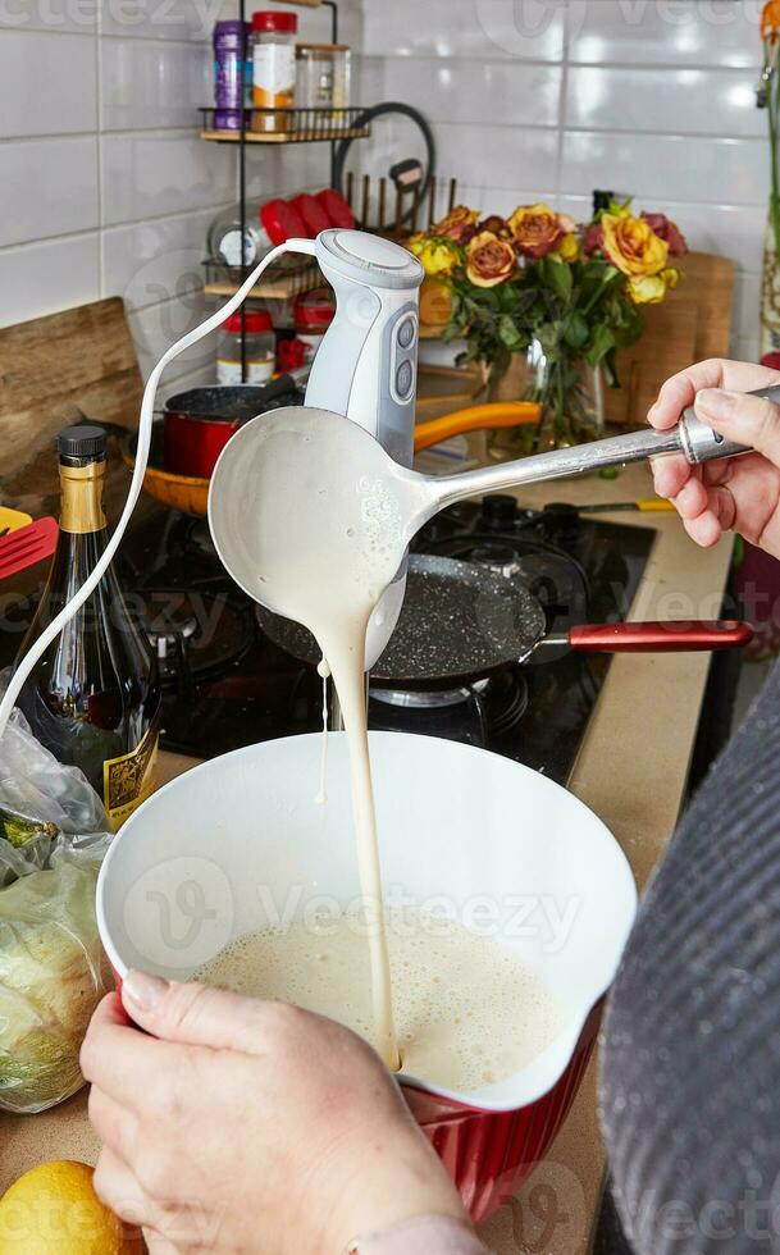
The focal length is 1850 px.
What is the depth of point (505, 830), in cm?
119.4
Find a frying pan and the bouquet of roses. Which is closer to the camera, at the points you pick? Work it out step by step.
Frying pan: at (491, 630), depth: about 150.8 cm
Bouquet of roses: at (550, 288), depth: about 193.8 cm
Depths: 150.8 < 193.8
Closer: frying pan
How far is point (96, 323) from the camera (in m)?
1.682
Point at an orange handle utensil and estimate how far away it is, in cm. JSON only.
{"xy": [475, 420], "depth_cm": 173.4}
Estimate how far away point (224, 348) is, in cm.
193.2
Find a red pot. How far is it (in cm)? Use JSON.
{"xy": [211, 423], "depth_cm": 158.0}
